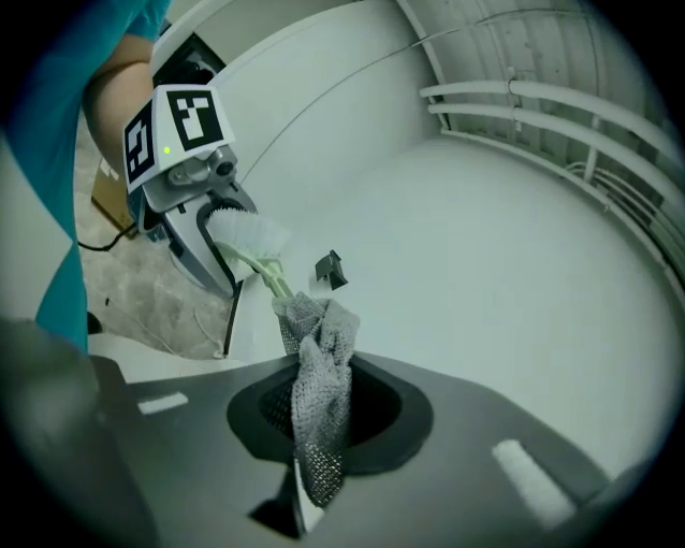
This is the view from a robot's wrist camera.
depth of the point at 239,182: 126 cm.
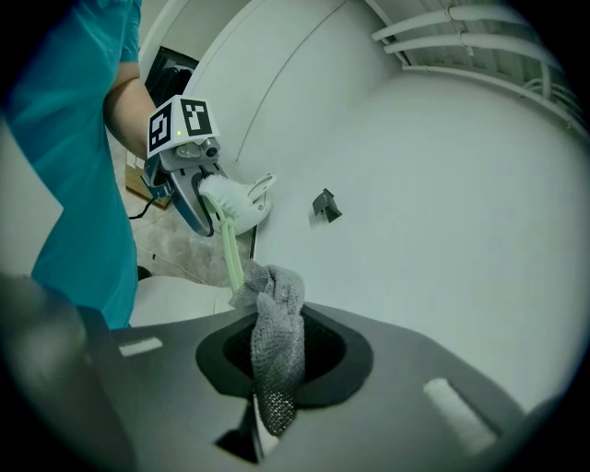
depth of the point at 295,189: 130 cm.
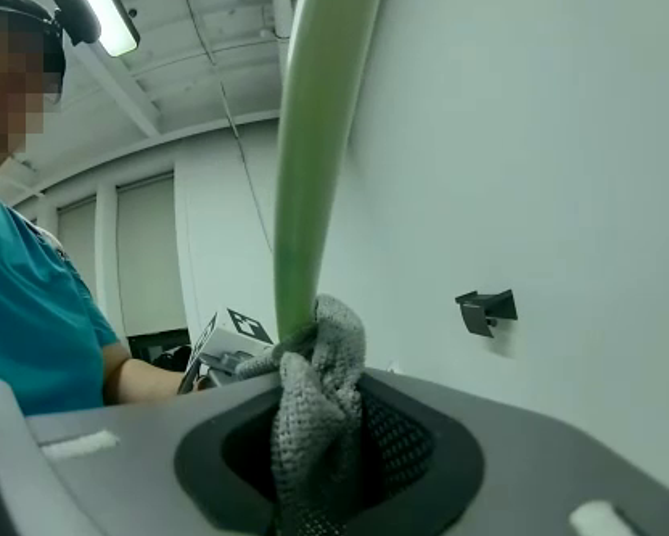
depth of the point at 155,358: 190 cm.
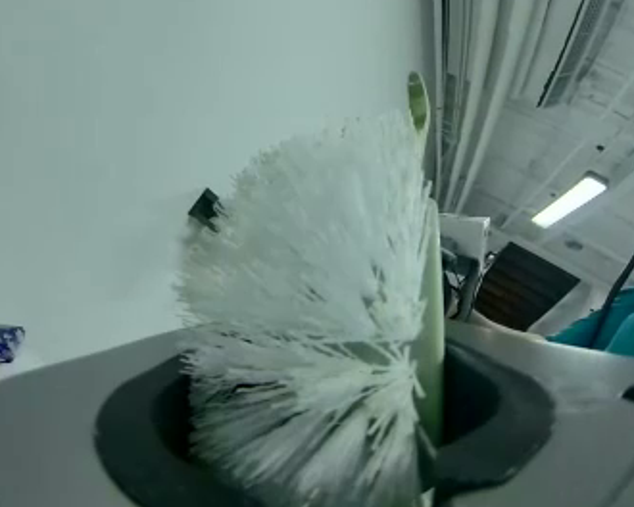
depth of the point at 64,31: 30 cm.
